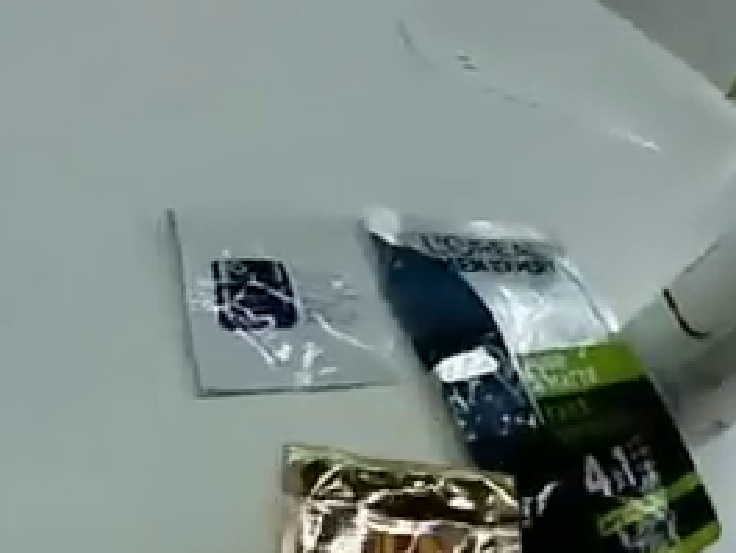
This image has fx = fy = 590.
What's the depth of the point at (640, 182) in this frame? (in cm) -> Roughly 41.3 cm.
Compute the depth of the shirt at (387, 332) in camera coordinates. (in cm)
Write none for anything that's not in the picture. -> none
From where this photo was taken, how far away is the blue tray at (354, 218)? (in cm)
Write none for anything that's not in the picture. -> none
Tell me whether the green-and-black sachet at (559, 443) is closer to the camera than the point at (456, 201). Write 1 for yes and 0 for no. Write none for anything that's not in the picture. -> 1
What distance is the point at (112, 59) from the camera at? (in cm) -> Estimated at 20.9 cm.
Locate the gold foil sachet and estimate the distance from the camera (cm). Write none for anything that's not in the picture. -> (395, 551), 12.9 cm
